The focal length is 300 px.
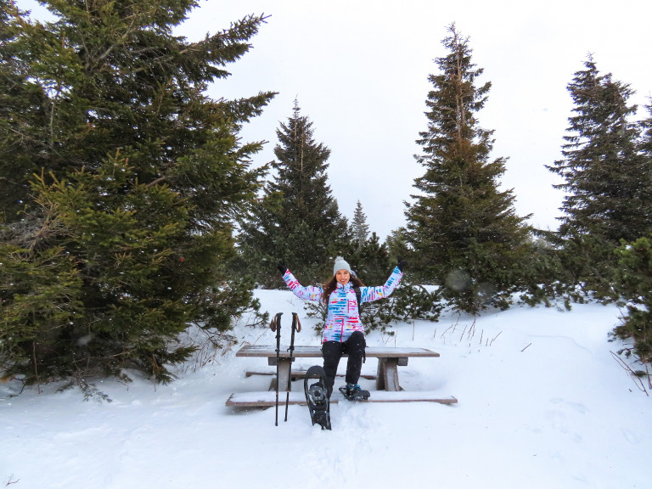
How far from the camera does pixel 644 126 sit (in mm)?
14758

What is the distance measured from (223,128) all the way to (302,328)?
550cm

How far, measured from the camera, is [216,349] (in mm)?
6480

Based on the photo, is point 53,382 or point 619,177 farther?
point 619,177

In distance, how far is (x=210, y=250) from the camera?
4.80 meters

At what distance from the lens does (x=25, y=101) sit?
152 inches

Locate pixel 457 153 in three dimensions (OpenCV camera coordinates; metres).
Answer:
(4.26, -2.97, 9.70)

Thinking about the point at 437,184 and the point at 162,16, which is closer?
the point at 162,16

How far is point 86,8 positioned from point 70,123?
1961 millimetres

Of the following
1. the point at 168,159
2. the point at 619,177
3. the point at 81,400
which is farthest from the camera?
the point at 619,177

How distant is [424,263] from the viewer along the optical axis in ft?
29.3

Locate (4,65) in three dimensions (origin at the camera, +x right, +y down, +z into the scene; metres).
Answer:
(-4.24, -2.36, 3.94)

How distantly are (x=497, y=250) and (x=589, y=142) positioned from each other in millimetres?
13924

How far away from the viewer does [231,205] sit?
17.6 feet

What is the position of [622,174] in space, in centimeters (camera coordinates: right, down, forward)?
(1313, -310, 1321)

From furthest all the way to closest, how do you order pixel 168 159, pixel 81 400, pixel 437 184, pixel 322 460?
1. pixel 437 184
2. pixel 168 159
3. pixel 81 400
4. pixel 322 460

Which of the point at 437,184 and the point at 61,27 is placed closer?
the point at 61,27

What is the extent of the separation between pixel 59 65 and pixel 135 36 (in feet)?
6.96

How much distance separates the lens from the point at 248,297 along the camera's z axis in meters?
5.93

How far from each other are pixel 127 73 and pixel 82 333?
13.6 feet

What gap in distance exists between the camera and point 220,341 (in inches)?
268

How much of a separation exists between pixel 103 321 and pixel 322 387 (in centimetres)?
305

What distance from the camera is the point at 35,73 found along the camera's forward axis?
143 inches
